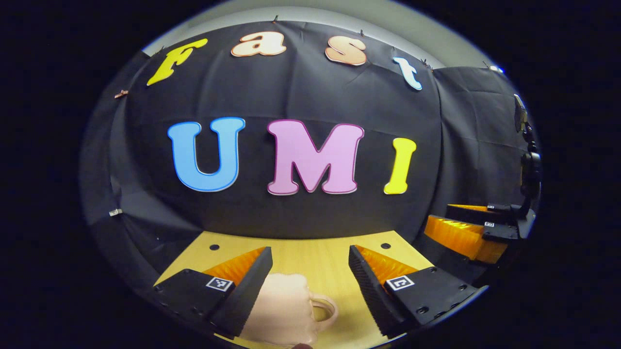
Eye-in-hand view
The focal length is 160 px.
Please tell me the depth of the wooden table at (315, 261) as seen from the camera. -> about 22.9 in
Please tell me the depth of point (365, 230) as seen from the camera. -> about 29.3 in
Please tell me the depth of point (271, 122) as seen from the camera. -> about 20.6 in
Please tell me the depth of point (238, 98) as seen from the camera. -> about 18.5 in
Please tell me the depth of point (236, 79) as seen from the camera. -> about 17.5 in
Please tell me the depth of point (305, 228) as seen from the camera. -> about 27.1 in
